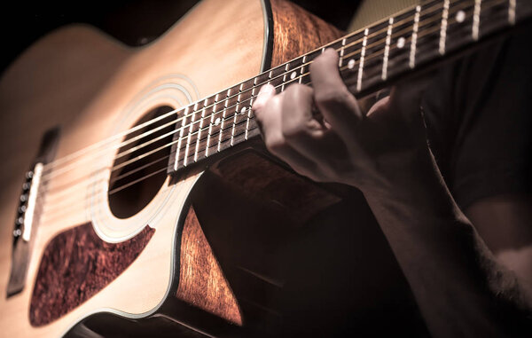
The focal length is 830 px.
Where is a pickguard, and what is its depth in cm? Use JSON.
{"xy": [79, 270], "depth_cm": 74.4}
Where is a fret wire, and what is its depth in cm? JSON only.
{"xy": [414, 38], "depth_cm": 54.2}
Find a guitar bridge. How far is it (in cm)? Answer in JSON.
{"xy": [28, 215], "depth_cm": 84.5}
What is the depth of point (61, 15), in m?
1.063
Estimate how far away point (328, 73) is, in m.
0.574
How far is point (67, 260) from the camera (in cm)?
76.6
